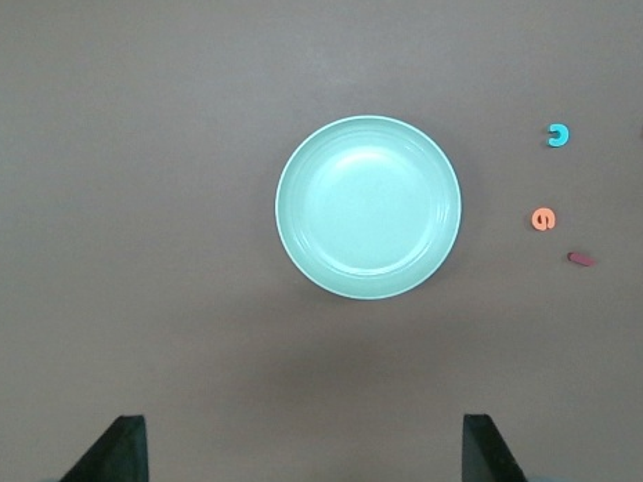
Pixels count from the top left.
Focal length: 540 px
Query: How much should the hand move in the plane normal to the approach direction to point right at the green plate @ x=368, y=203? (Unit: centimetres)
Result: It's 4 cm right and 5 cm up in the gripper's frame.
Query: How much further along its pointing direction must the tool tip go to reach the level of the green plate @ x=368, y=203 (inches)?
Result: Around 17 in forward.
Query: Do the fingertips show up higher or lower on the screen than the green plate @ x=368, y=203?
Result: The fingertips are lower in the image.
